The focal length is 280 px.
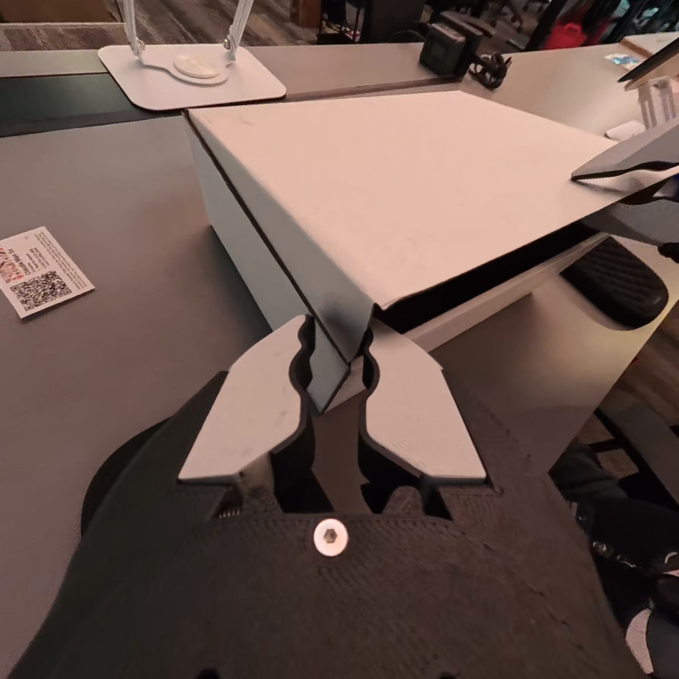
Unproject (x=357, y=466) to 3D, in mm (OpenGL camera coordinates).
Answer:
(14, -98, -219)

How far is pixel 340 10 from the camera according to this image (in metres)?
2.160

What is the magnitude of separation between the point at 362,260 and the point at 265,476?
8.5 cm

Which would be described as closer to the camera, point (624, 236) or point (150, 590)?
point (150, 590)

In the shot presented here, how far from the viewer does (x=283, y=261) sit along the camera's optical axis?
15.7cm

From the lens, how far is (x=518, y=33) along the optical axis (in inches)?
138.39

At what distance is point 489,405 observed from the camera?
26.7 centimetres

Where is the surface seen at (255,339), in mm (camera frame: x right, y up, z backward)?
(-74, 0, -250)

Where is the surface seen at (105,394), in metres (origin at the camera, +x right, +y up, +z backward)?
(-0.170, -0.040, -0.207)

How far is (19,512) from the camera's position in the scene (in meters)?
0.169

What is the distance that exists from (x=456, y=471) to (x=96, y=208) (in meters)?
0.378

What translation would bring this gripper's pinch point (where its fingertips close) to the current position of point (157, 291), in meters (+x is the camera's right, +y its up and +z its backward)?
(-0.161, 0.033, -0.109)

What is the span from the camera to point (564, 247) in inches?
8.91

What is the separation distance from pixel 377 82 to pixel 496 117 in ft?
1.378

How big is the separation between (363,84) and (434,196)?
21.45 inches

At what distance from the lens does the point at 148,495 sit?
0.197 feet

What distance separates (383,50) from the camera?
2.050ft

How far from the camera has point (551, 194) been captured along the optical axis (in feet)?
0.543

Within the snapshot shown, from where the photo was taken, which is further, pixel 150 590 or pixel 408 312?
pixel 408 312

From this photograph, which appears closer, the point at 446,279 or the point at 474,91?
the point at 446,279

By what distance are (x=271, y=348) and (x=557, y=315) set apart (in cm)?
37.5

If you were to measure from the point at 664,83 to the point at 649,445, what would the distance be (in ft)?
3.032

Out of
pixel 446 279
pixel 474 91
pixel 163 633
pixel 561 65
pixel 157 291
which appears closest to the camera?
pixel 163 633

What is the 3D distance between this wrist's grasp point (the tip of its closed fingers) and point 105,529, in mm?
110

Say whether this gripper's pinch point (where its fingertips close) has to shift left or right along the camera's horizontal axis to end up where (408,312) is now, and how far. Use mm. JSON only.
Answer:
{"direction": "right", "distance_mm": 58}

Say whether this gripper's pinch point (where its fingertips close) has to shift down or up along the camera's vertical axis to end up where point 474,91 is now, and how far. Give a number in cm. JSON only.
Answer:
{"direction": "up", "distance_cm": 52.9}

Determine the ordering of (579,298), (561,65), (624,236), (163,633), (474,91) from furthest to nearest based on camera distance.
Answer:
(561,65) > (474,91) > (579,298) > (624,236) > (163,633)
